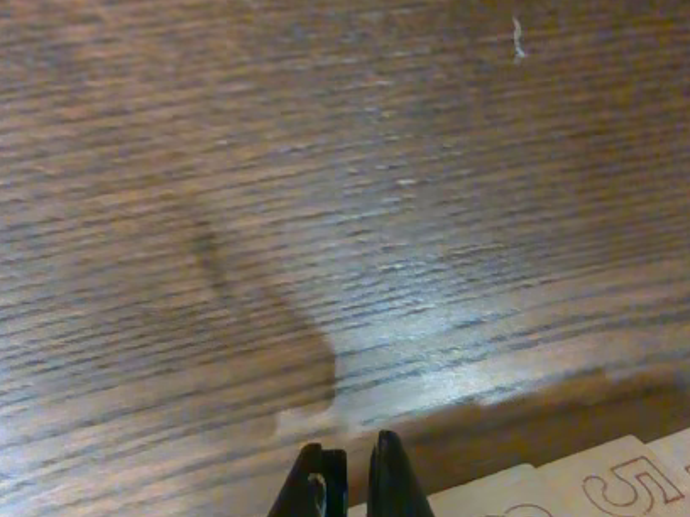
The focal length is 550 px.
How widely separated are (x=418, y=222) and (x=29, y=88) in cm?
5.9

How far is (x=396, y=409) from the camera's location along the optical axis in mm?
109

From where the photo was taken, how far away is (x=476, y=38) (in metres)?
0.082

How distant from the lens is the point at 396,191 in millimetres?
89

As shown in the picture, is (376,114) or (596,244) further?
(596,244)

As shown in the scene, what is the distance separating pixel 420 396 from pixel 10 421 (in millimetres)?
72

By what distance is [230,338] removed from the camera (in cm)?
9.1

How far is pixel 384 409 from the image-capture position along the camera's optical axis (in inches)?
4.25

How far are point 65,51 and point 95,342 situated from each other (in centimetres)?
4.2

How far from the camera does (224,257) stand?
84 millimetres

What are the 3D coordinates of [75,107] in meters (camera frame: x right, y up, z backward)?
(-0.034, 0.019, -0.070)

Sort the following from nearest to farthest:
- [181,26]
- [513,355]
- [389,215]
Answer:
[181,26]
[389,215]
[513,355]

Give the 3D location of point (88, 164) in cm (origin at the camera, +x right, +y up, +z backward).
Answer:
(-3.4, 1.3, -7.3)

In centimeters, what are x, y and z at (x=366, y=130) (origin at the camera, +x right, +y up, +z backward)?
(0.3, 1.9, -8.3)

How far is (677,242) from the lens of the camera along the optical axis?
0.369 ft

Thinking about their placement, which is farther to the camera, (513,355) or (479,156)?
(513,355)

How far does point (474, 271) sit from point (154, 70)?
62 millimetres

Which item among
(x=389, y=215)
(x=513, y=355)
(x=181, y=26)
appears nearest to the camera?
(x=181, y=26)

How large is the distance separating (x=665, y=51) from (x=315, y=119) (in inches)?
2.39

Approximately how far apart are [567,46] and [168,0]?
0.195ft

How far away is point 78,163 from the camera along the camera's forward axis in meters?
0.073

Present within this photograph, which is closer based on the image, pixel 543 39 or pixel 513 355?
pixel 543 39

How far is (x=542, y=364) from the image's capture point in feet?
0.380
